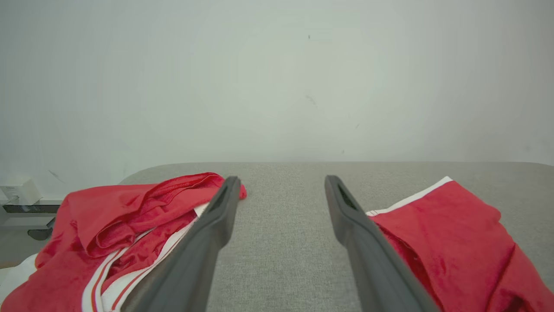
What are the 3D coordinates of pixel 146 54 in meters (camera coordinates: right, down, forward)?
(-0.352, -0.299, 0.557)

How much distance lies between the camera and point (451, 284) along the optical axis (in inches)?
6.81

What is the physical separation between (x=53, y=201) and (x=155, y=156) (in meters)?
0.466

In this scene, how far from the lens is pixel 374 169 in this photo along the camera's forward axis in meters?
0.428

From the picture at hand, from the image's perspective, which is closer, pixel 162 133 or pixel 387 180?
pixel 387 180

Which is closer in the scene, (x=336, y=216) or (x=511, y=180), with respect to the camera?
(x=336, y=216)

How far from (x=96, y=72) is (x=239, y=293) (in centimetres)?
70.3

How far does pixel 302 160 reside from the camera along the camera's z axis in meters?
0.727

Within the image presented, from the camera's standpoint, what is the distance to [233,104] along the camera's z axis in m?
0.632

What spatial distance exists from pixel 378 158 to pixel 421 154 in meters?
0.158

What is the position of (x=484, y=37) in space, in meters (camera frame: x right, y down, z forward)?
(0.595, -0.371, 0.576)

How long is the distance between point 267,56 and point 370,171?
1.335 feet

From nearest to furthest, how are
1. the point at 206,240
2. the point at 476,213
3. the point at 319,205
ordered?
1. the point at 206,240
2. the point at 476,213
3. the point at 319,205

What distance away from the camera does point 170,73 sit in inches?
22.99

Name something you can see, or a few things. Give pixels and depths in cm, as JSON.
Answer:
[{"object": "crumpled garment", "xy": [117, 229], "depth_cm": 24.5}, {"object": "folded garment", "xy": [458, 234], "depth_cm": 20.8}]

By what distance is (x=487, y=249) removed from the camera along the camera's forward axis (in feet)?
0.626

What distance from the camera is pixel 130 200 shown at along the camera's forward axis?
27.8cm

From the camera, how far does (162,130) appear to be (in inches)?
25.94
